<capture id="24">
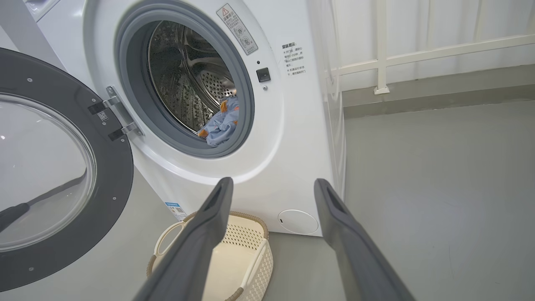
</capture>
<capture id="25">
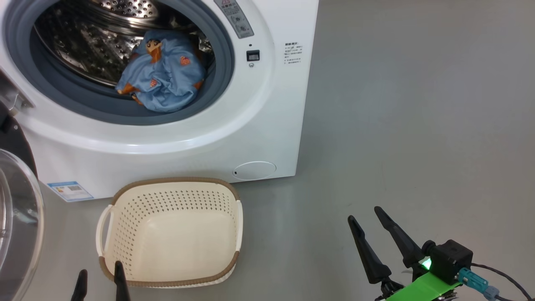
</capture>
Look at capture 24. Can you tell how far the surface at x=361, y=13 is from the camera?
93.7 centimeters
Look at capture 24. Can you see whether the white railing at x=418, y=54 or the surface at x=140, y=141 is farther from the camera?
The white railing at x=418, y=54
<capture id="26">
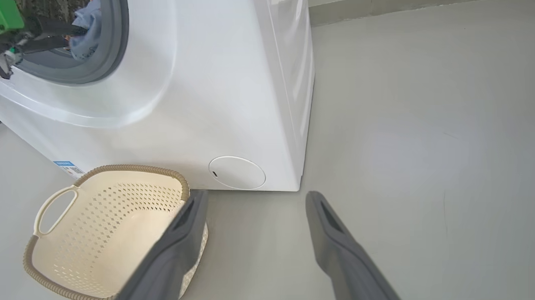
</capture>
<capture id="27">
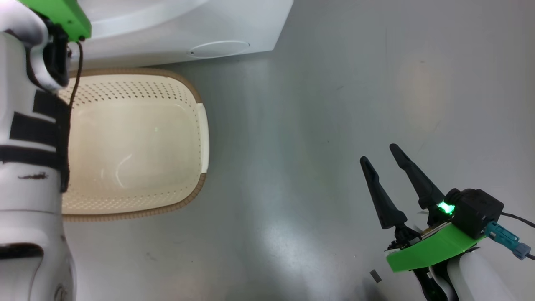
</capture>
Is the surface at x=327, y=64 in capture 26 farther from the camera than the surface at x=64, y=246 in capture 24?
Yes
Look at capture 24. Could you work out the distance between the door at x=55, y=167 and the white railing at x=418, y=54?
138.1 centimeters
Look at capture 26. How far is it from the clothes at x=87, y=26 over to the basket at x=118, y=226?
44.8 centimeters
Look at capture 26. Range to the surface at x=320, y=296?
37.6 centimeters
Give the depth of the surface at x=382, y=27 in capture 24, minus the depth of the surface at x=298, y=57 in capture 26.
46.4 centimeters
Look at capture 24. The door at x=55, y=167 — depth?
42.7 centimeters
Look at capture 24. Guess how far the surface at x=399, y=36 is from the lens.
94.7 centimeters
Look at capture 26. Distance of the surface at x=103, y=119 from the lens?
42.5 centimeters
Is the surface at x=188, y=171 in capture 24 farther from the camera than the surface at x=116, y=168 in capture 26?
Yes
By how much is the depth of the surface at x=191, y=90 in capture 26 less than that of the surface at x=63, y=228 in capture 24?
10.7 centimeters
